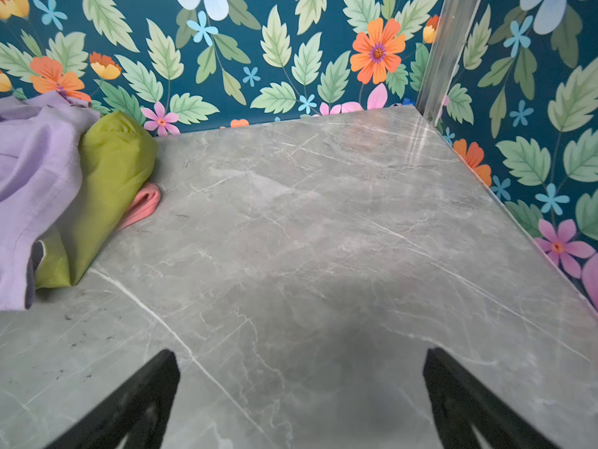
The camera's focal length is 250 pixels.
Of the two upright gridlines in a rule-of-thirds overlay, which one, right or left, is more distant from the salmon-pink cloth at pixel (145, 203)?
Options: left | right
right
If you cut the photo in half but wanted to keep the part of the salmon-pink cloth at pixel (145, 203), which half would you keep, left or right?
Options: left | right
left
